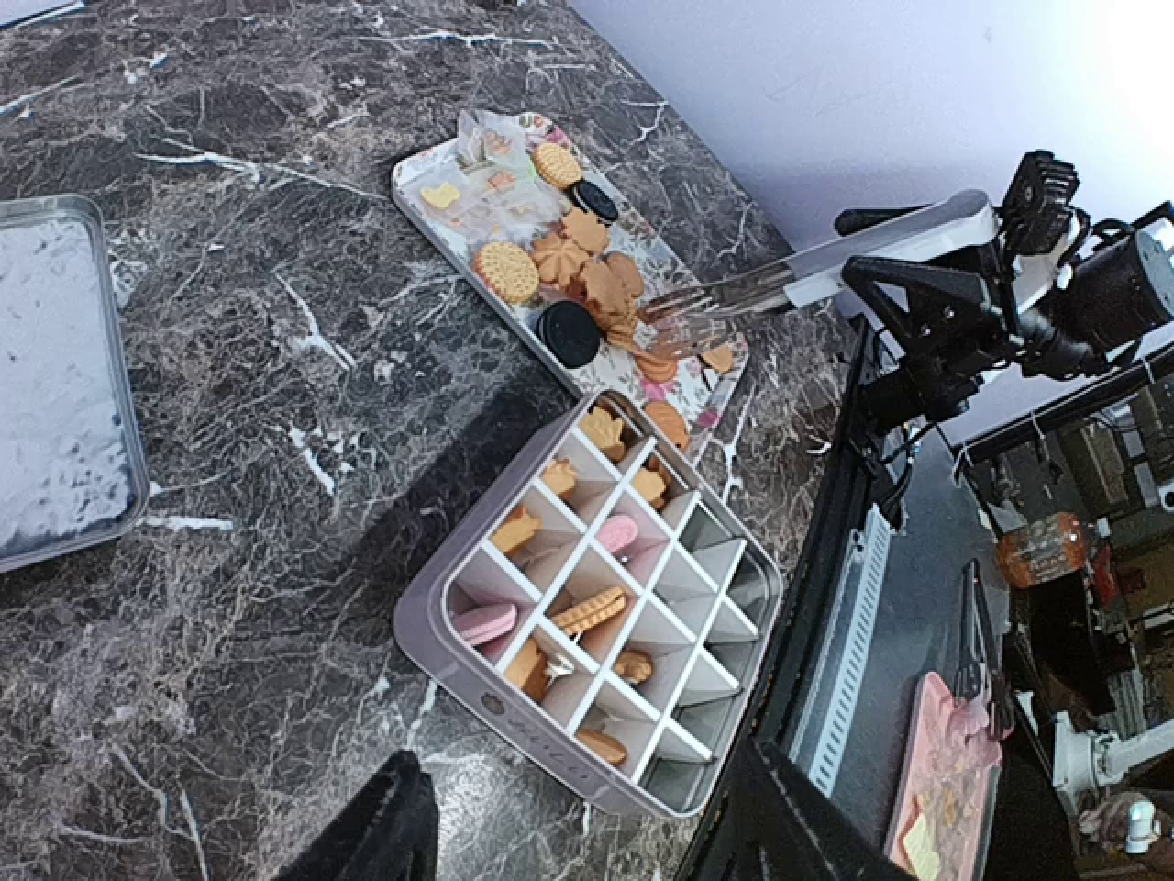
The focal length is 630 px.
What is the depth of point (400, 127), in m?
0.420
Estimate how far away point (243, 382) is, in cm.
28.5
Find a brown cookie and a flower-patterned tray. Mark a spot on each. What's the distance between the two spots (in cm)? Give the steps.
Brown cookie: at (584, 230), depth ≈ 47.0 cm
Flower-patterned tray: at (699, 393), depth ≈ 50.2 cm
Offset across the image ≈ 15.6 cm
Depth offset = 50.2 − 47.0 = 3.2 cm
Distance = √(offset across the image² + depth offset²) = √(15.6² + 3.2²) = 15.9 cm
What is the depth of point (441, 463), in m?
0.339
